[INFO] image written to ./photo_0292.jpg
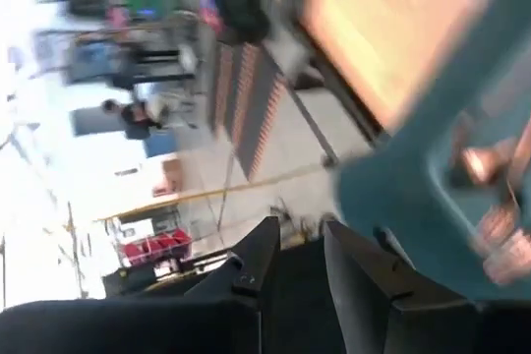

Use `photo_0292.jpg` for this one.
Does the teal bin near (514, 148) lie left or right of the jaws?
Right
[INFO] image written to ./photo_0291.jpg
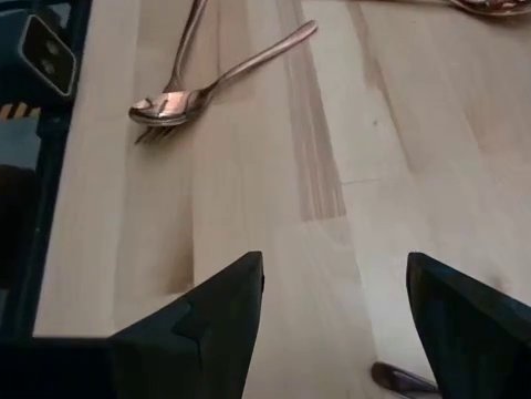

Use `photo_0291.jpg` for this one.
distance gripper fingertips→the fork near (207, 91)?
19.6 centimetres
